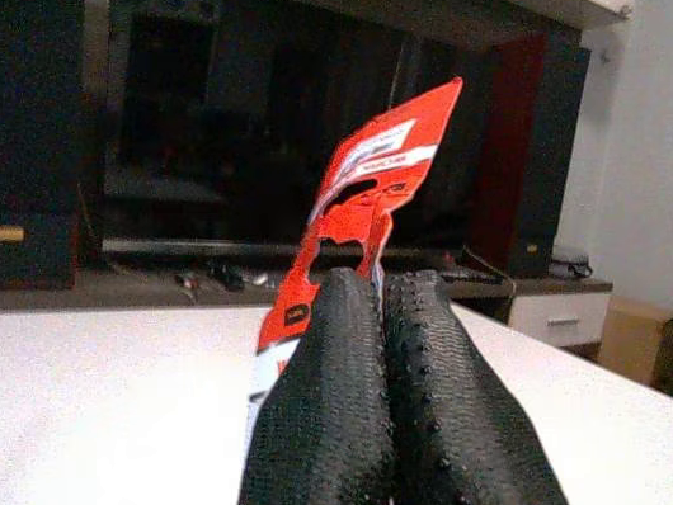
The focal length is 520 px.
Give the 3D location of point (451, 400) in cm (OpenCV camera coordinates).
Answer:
(1.4, 1.8, 6.4)

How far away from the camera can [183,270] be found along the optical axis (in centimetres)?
116.6

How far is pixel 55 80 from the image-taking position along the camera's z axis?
88.5cm

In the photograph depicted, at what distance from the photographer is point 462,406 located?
63mm

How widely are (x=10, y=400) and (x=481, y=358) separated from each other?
436 mm

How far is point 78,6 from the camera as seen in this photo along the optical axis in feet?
2.87

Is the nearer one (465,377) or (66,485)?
(465,377)

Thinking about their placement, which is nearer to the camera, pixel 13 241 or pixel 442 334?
pixel 442 334

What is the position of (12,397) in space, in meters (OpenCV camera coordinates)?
(-0.253, 0.114, 0.403)

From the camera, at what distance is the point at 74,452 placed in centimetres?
34.0

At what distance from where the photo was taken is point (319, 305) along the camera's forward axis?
82 mm

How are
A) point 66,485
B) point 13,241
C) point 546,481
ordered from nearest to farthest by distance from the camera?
1. point 546,481
2. point 66,485
3. point 13,241

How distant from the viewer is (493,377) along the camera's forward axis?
0.228 feet

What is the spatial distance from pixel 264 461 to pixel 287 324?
7.6 cm

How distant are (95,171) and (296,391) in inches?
44.23

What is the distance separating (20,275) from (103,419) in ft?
2.24

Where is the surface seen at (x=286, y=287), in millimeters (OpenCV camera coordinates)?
(-14, 10, 150)

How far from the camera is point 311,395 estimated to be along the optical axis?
0.208 ft

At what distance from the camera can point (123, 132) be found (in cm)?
106.2

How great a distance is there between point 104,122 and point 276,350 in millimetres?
1055

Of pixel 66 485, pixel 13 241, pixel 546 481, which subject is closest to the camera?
pixel 546 481

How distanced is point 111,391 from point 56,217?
24.71 inches

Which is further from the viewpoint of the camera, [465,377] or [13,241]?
[13,241]
